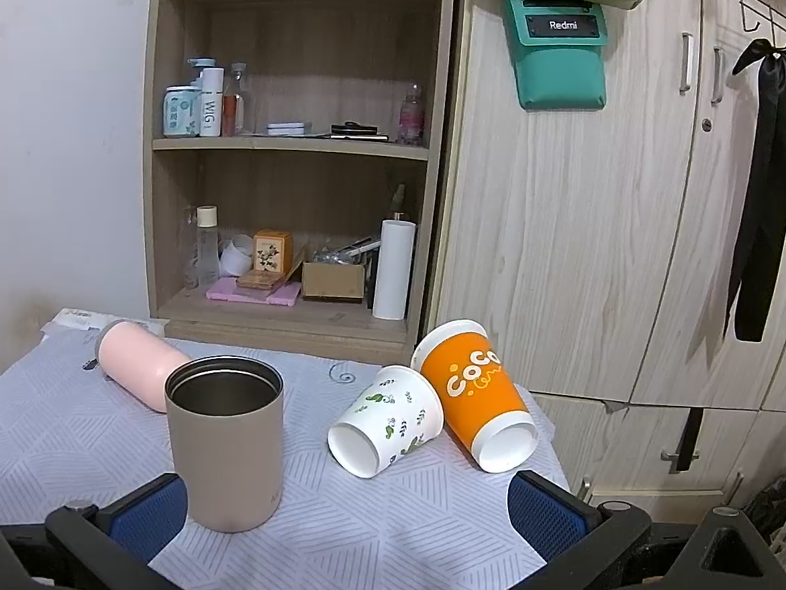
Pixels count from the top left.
The taupe metal tumbler at <227, 441> less wide than 0.03 metres? No.
Identify the one closer to the camera: the taupe metal tumbler at <227, 441> or the orange paper cup at <477, 396>. Tell me briefly. The taupe metal tumbler, by the look of it.
what's the real distance the pink cup at <140, 361> to the taupe metal tumbler at <227, 441>
Tell me briefly. Around 0.195 metres.
Please tell me the depth of the pink cup at <140, 361> as seen from the camera. Tell me briefly. About 0.429 metres from the camera.
Tell me how far into the scene the white leafy paper cup at <386, 431> sits, measured from the camera. Tell me briefly. Estimated at 0.372 metres.
